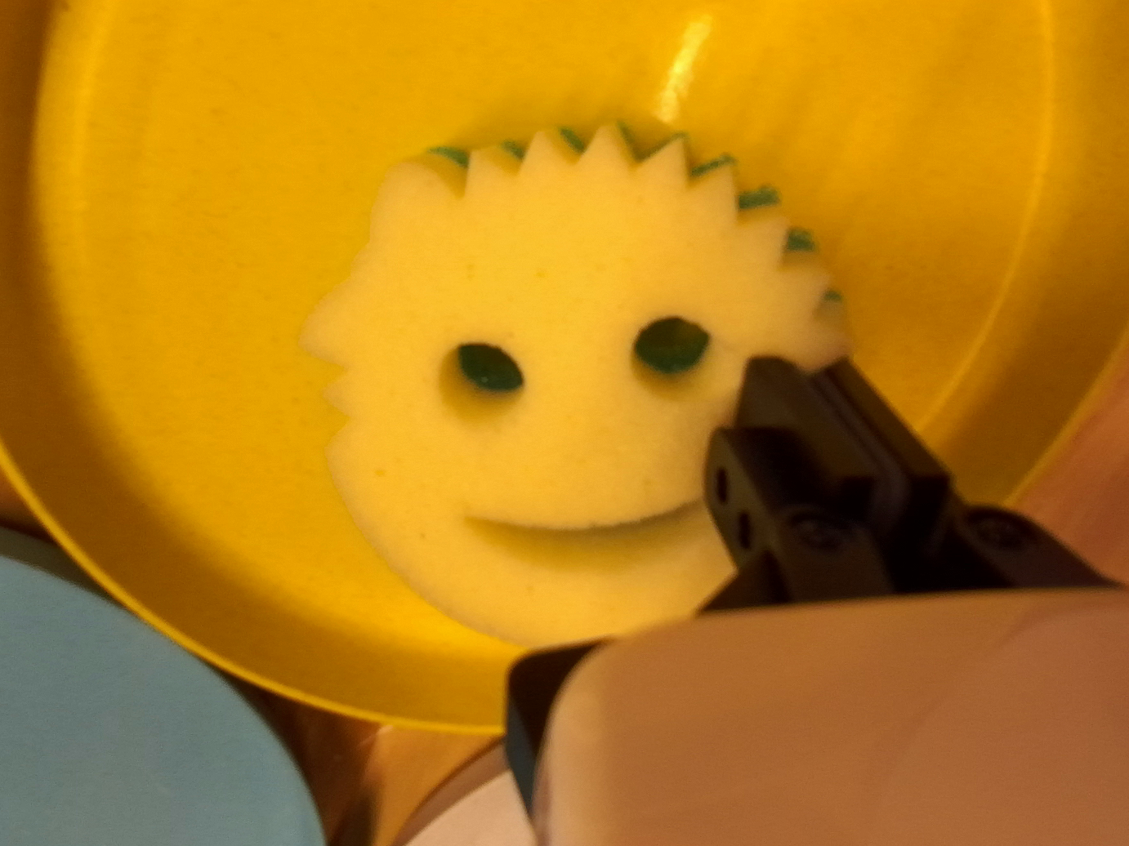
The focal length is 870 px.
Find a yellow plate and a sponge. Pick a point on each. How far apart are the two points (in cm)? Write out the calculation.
Yellow plate: at (160, 295), depth ≈ 19.3 cm
Sponge: at (552, 425), depth ≈ 15.9 cm
Offset across the image ≈ 8.8 cm
Depth offset = 19.3 - 15.9 = 3.4 cm
Total distance = sqrt(offset across the image^2 + depth offset^2) = sqrt(8.8^2 + 3.4^2) = 9.4 cm
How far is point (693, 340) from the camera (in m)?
0.166
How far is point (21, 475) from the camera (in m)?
0.186
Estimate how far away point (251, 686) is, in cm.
23.9
